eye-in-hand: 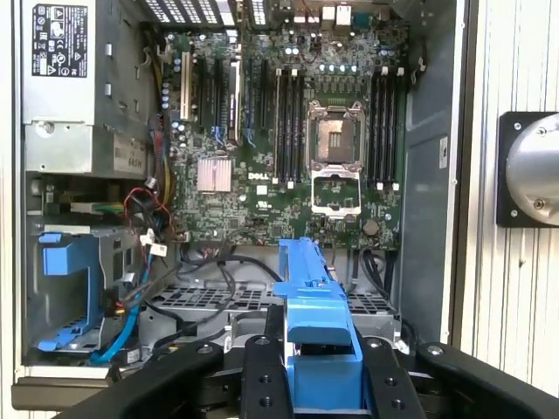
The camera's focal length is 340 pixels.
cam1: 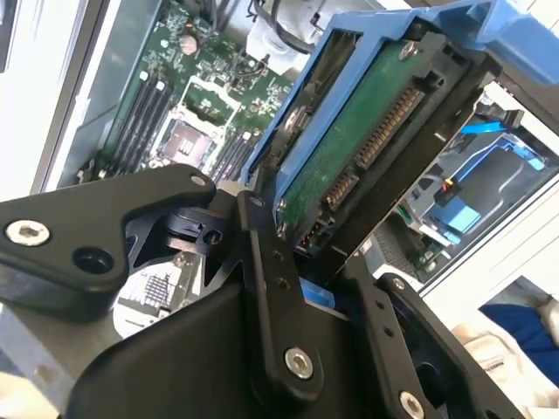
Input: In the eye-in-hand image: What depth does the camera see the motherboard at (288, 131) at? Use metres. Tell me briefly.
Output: Roughly 0.451 meters from the viewpoint.
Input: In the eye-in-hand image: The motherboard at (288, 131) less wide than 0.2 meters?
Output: nope
